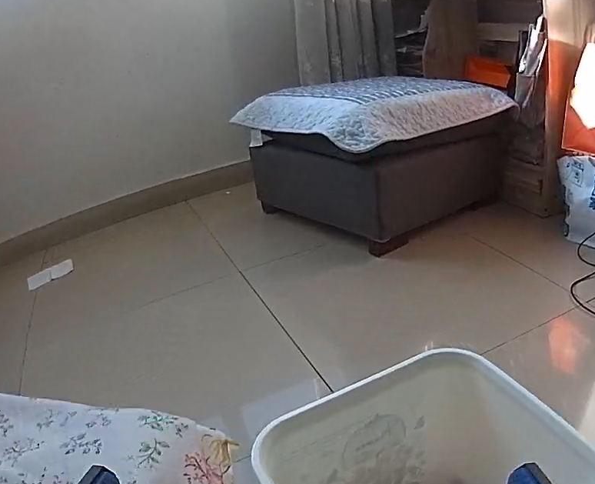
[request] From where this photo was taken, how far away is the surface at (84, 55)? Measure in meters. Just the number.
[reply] 1.529
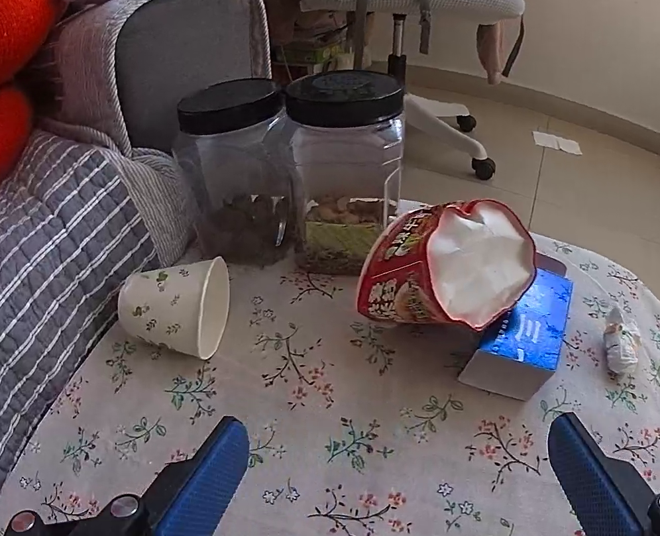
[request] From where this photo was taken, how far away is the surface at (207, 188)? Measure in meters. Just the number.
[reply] 0.341
